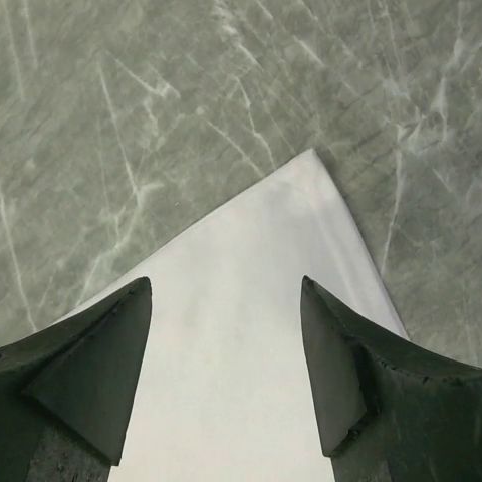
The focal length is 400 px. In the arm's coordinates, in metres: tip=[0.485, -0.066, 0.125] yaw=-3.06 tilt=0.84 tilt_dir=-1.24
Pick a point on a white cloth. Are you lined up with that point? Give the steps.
White cloth: pixel (224, 412)
Going straight down, the gripper lands at: (277, 256)
Error right in the image: about -0.037 m
Error up in the image: about -0.111 m
Image right, in the arm's axes = (cos(yaw), sin(yaw)) = (cos(-3.06), sin(-3.06)) = (-0.997, -0.082)
Image up, in the arm's axes = (-sin(yaw), cos(yaw)) = (0.082, -0.997)
Move = error right * image right + error up * image up = -0.037 * (-0.997, -0.082) + (-0.111) * (0.082, -0.997) = (0.028, 0.114) m
New position = tip + move = (0.485, -0.066) + (0.028, 0.114) = (0.513, 0.048) m
Distance to move = sqrt(0.028^2 + 0.114^2) = 0.117 m
Lined up (within 0.02 m)? 0.117 >= 0.02, so no
